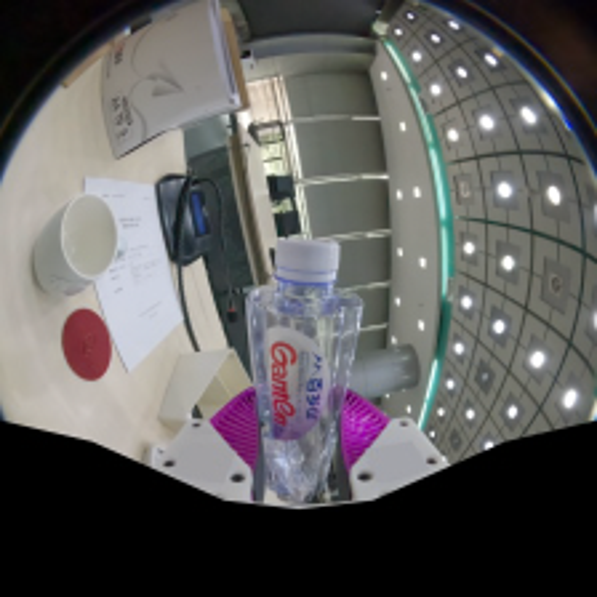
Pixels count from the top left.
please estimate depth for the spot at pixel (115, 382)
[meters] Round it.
0.2 meters
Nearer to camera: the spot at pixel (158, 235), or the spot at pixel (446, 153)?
the spot at pixel (158, 235)
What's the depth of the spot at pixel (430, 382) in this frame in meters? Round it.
3.8 meters
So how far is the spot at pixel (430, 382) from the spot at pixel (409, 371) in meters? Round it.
0.6 meters
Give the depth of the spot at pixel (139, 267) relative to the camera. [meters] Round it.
0.3 meters
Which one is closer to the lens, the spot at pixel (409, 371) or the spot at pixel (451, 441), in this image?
the spot at pixel (451, 441)
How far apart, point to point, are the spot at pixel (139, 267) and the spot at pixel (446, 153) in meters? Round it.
3.4 meters
